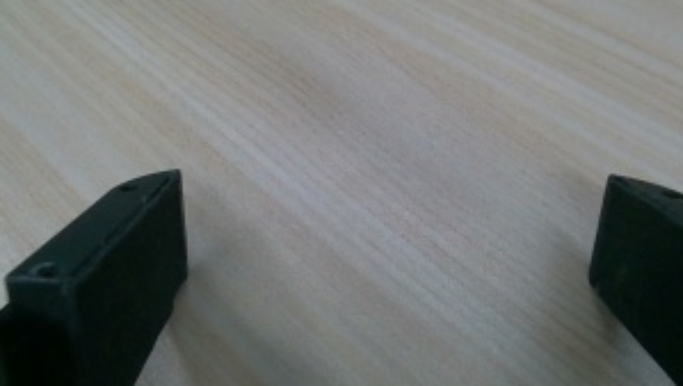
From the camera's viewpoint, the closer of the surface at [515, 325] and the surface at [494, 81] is the surface at [515, 325].
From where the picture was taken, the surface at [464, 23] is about 13.2 cm away.
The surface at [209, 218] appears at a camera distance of 10.8 cm.
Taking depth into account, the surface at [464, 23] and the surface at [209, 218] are 8.4 cm apart.
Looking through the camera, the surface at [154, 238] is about 7.0 cm away.
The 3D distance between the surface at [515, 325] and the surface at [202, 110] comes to 8.4 cm.
